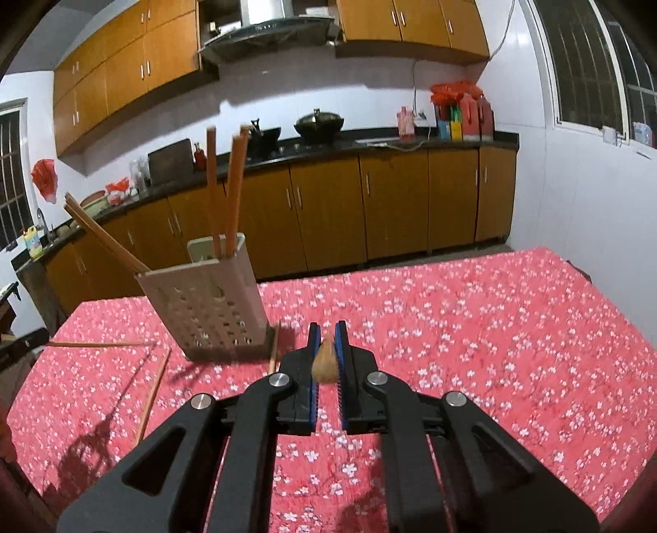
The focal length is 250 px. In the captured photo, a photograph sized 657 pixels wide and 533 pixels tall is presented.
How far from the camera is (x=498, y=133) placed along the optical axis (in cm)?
137.1

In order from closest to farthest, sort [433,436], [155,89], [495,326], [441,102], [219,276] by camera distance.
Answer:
[433,436] → [219,276] → [495,326] → [155,89] → [441,102]

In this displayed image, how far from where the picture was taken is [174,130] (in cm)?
151.8

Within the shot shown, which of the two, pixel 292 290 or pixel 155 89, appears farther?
pixel 155 89

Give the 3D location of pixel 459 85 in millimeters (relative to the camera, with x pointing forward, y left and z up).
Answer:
(1373, -1005, 1381)

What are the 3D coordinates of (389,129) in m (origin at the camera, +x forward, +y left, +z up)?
(1.676, -0.459, 1.034)

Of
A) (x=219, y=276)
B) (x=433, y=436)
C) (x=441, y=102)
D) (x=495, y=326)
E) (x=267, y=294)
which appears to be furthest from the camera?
(x=441, y=102)

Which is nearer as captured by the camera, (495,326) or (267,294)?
(495,326)

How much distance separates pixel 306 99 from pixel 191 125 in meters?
0.908

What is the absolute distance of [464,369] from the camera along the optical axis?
234 mm

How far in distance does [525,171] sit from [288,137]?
1707 mm

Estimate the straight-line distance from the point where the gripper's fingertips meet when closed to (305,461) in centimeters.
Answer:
14.5

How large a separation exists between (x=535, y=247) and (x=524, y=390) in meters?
1.673

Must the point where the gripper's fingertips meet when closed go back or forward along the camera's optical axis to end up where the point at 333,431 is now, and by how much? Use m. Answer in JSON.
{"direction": "forward", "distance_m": 0.070}

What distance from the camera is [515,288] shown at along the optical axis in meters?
0.333

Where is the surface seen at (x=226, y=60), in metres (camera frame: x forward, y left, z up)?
(1.265, 0.734, 1.486)

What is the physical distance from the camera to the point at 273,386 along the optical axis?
7.5 cm

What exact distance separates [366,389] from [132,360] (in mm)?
400

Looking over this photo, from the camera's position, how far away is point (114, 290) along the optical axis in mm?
1435

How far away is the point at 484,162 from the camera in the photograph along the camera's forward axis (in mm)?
1298

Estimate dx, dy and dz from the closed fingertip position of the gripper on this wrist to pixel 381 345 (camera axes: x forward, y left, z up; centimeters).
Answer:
(16.0, -6.3, -5.9)

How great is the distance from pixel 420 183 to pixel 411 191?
0.244ft

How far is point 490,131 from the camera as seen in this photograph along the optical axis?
4.563 ft

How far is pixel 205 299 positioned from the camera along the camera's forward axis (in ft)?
0.799

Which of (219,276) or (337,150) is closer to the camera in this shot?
(219,276)

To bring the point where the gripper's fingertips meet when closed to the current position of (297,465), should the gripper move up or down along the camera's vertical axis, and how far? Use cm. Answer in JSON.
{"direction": "down", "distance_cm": 13.9}

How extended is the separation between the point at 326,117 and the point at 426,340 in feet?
4.693
